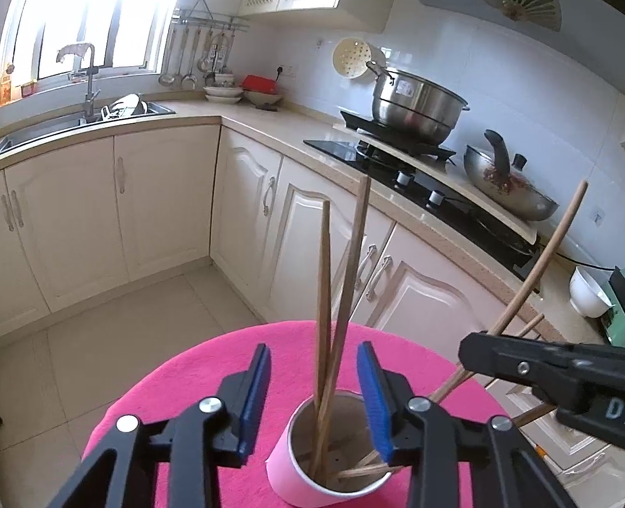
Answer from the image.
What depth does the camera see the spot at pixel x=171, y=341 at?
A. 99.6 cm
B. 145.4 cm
A. 99.6 cm
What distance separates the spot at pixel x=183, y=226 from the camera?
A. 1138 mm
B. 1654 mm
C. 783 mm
A. 1138 mm
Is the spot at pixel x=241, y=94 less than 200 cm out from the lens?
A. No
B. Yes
B. Yes
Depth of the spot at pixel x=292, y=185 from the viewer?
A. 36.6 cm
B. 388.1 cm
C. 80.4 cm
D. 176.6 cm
C. 80.4 cm
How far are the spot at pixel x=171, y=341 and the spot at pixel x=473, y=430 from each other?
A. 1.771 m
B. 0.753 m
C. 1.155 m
C. 1.155 m
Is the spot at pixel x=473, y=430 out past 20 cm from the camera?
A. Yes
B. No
B. No
